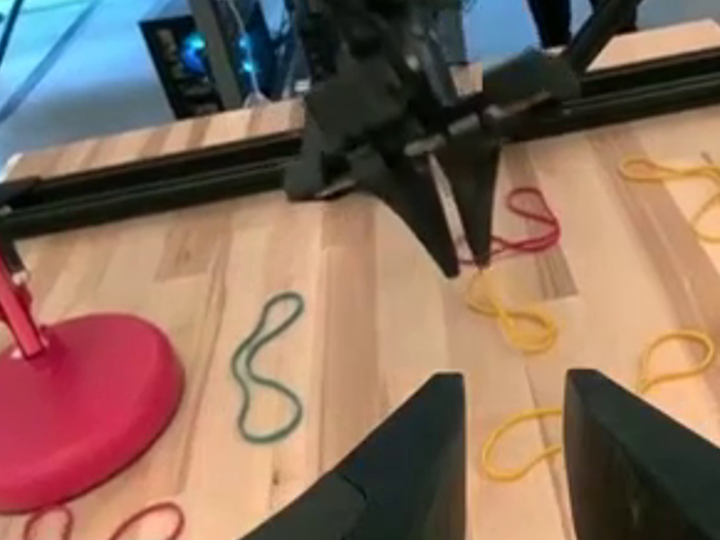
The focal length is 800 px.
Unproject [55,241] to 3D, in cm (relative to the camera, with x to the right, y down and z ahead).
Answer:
(-26.3, -2.5, 73.3)

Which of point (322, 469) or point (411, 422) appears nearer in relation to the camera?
point (411, 422)

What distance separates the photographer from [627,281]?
509 millimetres

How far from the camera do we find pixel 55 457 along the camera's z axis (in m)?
0.466

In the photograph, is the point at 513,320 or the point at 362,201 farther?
the point at 362,201

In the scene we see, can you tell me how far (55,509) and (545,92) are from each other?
1.169ft

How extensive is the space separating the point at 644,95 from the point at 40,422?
52.5 centimetres

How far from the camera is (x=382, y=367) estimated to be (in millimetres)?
499

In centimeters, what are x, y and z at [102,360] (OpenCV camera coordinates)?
(-16.0, 5.7, 52.5)

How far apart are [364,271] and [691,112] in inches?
12.73

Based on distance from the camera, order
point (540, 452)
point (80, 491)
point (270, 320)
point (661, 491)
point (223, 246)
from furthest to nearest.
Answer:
point (223, 246) → point (270, 320) → point (80, 491) → point (540, 452) → point (661, 491)

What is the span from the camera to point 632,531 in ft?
0.246

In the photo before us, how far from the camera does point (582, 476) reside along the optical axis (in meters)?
0.091

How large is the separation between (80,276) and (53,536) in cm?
26.9

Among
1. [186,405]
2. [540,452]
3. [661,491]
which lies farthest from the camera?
[186,405]

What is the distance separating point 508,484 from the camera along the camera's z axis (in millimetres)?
403

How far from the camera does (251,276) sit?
61.8 centimetres

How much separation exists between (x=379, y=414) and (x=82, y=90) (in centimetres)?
338.2

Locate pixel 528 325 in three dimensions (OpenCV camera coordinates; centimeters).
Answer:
(10.7, 3.5, 49.6)

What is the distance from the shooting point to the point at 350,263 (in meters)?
0.600

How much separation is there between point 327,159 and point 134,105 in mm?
2948

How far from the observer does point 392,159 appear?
474 mm

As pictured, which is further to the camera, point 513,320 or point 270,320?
point 270,320
